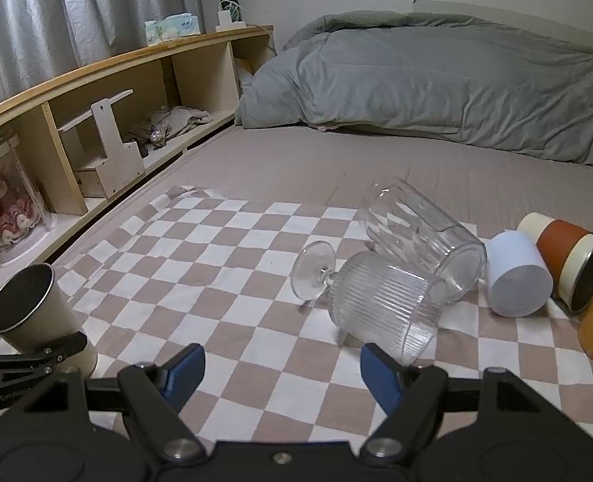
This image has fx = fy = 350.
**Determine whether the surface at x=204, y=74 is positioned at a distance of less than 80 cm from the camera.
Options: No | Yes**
No

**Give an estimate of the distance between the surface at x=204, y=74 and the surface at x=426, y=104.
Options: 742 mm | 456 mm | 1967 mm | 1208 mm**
742 mm

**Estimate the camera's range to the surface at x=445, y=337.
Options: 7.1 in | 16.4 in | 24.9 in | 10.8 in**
10.8 in

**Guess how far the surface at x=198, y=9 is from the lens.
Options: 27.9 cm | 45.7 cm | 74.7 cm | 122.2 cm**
122.2 cm

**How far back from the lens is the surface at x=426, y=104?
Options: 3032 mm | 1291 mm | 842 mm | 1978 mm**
842 mm

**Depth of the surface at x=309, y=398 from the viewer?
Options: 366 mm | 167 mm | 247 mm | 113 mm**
247 mm

